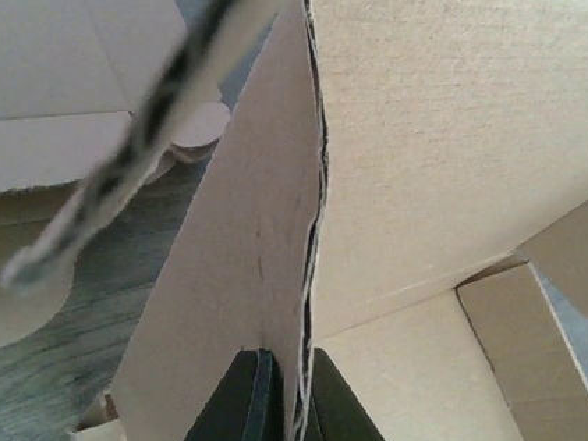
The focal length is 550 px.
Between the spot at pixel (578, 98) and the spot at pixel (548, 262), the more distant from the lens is the spot at pixel (548, 262).
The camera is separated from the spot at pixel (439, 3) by 9.7cm.
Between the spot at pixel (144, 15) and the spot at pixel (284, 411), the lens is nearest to the spot at pixel (284, 411).
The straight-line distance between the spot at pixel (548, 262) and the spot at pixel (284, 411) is 28.9cm.
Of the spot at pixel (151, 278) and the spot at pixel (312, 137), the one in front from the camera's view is the spot at pixel (312, 137).
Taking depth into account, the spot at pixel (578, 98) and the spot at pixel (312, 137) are 11.8cm apart.
